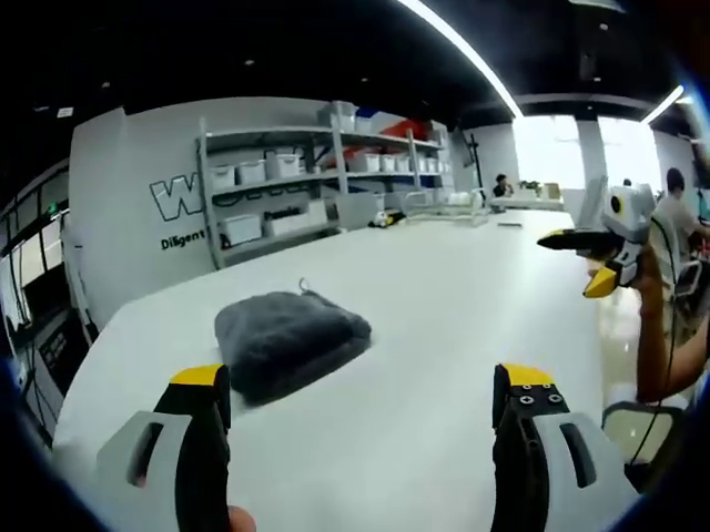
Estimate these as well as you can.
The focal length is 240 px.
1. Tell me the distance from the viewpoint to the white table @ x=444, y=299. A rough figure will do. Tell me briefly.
I'd say 0.4m.
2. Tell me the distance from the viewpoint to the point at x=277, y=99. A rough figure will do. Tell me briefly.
The camera is 2.5m from the point at x=277, y=99.
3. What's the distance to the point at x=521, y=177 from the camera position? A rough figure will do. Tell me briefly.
4.2m, roughly.
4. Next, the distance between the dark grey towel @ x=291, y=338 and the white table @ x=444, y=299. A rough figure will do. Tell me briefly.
approx 0.3m
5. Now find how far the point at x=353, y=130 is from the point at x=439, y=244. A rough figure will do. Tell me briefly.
Roughly 2.6m.
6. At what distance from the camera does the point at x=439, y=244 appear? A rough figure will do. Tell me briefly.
Its depth is about 0.8m.
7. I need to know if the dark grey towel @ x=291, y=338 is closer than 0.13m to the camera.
No.
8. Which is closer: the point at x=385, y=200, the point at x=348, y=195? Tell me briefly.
The point at x=348, y=195, by the look of it.
